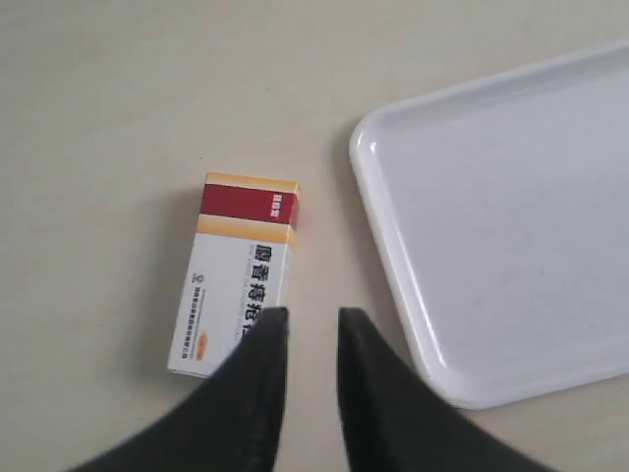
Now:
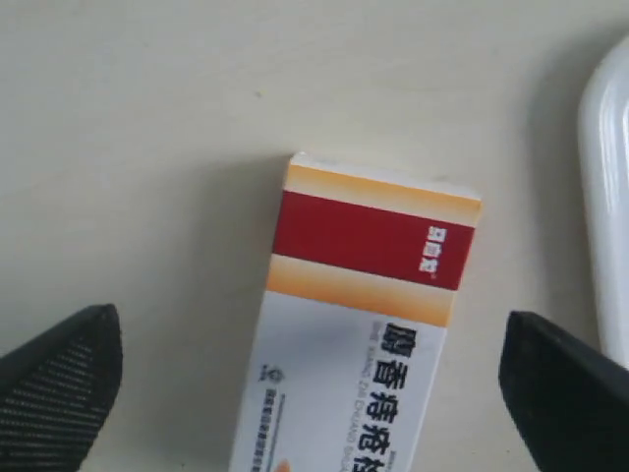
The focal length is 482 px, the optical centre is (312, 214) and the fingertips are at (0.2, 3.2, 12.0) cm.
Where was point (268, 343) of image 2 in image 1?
[197, 261]
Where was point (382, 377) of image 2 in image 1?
[256, 274]
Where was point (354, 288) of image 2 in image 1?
[239, 227]
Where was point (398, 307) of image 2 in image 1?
[261, 235]
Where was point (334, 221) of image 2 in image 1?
[229, 196]
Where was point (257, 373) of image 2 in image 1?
[190, 278]
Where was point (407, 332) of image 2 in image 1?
[267, 248]
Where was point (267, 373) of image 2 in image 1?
[196, 278]
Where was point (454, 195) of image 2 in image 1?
[283, 180]
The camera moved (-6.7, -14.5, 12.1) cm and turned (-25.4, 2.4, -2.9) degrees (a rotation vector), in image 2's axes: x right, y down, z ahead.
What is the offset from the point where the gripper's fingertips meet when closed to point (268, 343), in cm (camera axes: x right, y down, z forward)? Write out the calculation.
Same point in image 1: (197, 261)
Lens distortion: small
Without the rotation = (197, 261) rotated by (25.4, -2.4, 2.9) degrees = (171, 32)
Shift in y = 32 - 343 = -311 px
Pixels from centre = 32 - 214 = -182 px
Depth = (focal length × move down - pixels from centre × move ahead) / shift = (482 × (-14.5) - (-182) × 12.1) / (-311) = (-6989 - (-2202.2)) / (-311) = -4786.8 / (-311) = 15.4 cm
Right of the camera = (x - centre x) × depth / focal length = (268 - 312) × 15.4 / 482 = -1.4 cm
Down from the camera = (y - centre y) × depth / focal length = (343 - 214) × 15.4 / 482 = 4.1 cm
Offset = (right, down, depth) - fingertips = (-1.4, 4.1, 15.4) - (0.2, 3.2, 12.0) = (-1.6, 0.9, 3.4) cm
Between the fingers? no
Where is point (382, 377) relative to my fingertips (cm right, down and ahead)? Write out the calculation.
Same point in image 1: (256, 274)
Lens distortion: small
Without the rotation = (256, 274) rotated by (25.4, -2.4, 2.9) degrees = (235, 51)
Shift in y = 51 - 377 = -326 px
Pixels from centre = 51 - 214 = -163 px
Depth = (focal length × move down - pixels from centre × move ahead) / shift = (482 × (-14.5) - (-163) × 12.1) / (-326) = (-6989 - (-1972.3)) / (-326) = -5016.7 / (-326) = 15.4 cm
Right of the camera = (x - centre x) × depth / focal length = (382 - 312) × 15.4 / 482 = 2.2 cm
Down from the camera = (y - centre y) × depth / focal length = (377 - 214) × 15.4 / 482 = 5.2 cm
Offset = (right, down, depth) - fingertips = (2.2, 5.2, 15.4) - (0.2, 3.2, 12.0) = (2.0, 2.0, 3.4) cm
Between the fingers? no
